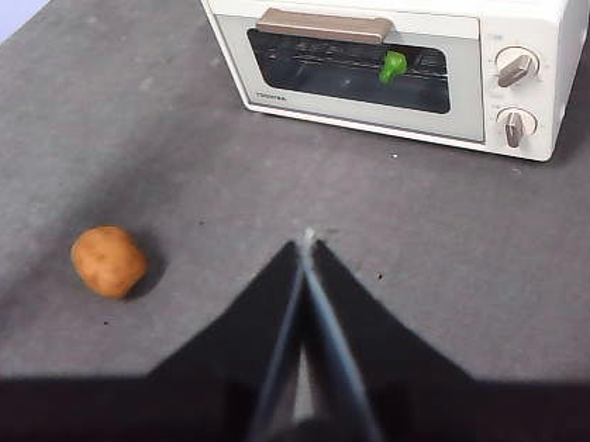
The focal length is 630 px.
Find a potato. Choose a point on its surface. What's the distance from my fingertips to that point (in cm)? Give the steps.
Where the fingertips would meet: pixel (312, 285), depth: about 12.3 cm
Potato: pixel (109, 262), depth: about 63.2 cm
Ahead = object depth - fingertip depth = 63.2 - 12.3 = 50.9 cm
Right of the fingertips: about -19.8 cm
Down from the fingertips: about 9.9 cm
Total distance = sqrt(ahead^2 + right^2 + down^2) = sqrt(50.9^2 + (-19.8)^2 + 9.9^2) = 55.5 cm
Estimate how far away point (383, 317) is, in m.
0.097
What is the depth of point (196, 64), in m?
0.912
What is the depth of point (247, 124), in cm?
80.1
